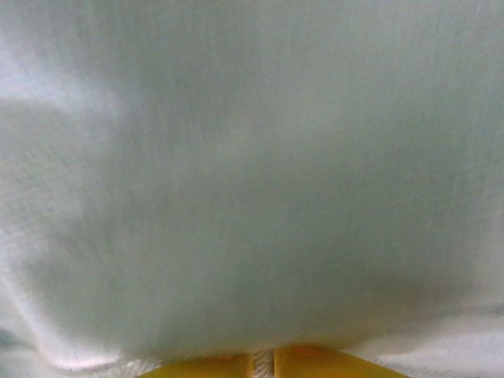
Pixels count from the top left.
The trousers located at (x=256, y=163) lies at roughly 7.0 centimetres from the camera.
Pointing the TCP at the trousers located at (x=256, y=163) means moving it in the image up.
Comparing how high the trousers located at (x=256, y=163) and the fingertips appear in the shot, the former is higher.
